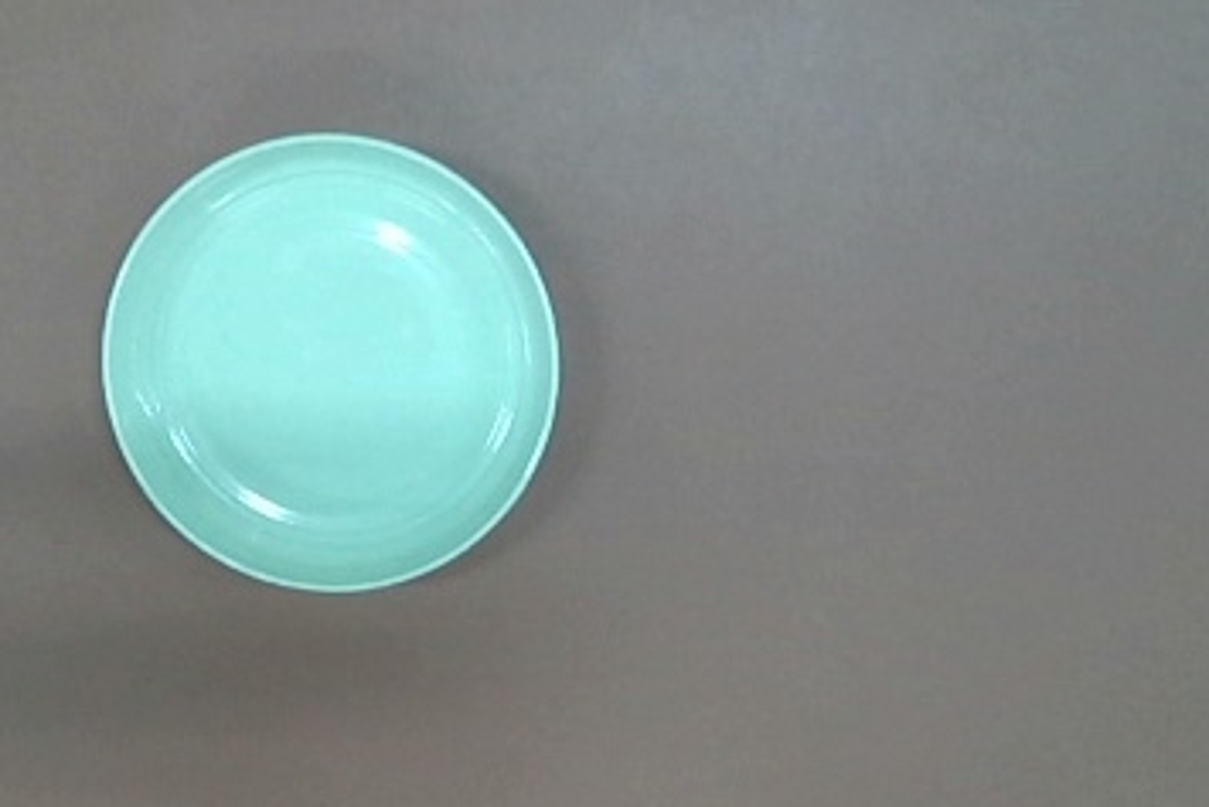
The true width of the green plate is 7.8 inches.
